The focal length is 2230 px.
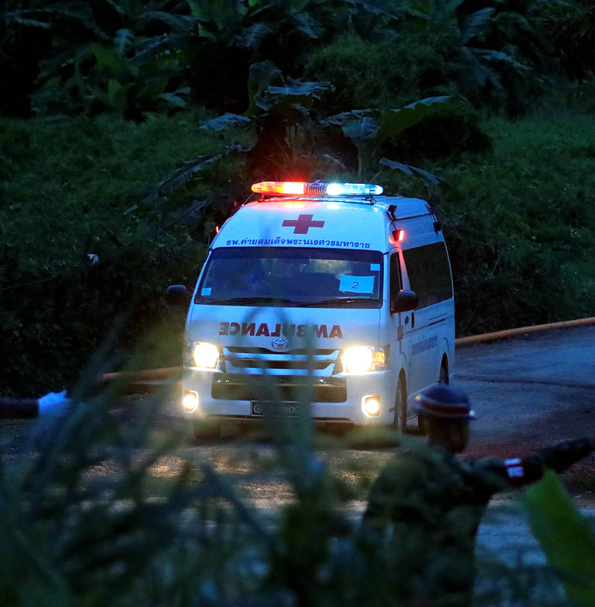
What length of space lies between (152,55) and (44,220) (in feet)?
59.8

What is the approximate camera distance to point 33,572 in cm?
378

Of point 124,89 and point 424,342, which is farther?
point 124,89

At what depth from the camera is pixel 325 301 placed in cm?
2012

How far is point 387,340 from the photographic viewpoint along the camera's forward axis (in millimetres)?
19937

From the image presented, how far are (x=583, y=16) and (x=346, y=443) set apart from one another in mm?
18754

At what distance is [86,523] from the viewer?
4.21 metres

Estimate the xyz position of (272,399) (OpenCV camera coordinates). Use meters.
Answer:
(-0.05, 0.20, 4.63)

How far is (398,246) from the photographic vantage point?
22.0m

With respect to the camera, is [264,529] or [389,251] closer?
[264,529]

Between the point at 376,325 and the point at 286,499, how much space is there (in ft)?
45.0

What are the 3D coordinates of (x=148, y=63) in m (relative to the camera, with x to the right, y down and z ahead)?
(-3.81, -6.14, 57.12)

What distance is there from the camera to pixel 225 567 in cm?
405

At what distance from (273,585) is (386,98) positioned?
50137 millimetres

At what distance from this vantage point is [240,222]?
21.7 metres

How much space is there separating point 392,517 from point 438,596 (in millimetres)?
1301

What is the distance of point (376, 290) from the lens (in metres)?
20.5

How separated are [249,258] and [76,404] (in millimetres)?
16501

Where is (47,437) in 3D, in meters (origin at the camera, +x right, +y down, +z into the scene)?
(-0.52, 0.28, 4.61)

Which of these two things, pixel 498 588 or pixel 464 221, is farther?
pixel 464 221

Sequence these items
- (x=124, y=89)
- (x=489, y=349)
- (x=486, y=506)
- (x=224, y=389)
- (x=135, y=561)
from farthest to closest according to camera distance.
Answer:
(x=124, y=89) → (x=489, y=349) → (x=224, y=389) → (x=486, y=506) → (x=135, y=561)

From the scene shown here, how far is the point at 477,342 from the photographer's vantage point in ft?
120

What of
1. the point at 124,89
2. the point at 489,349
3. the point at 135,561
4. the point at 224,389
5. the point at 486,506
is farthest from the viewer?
the point at 124,89
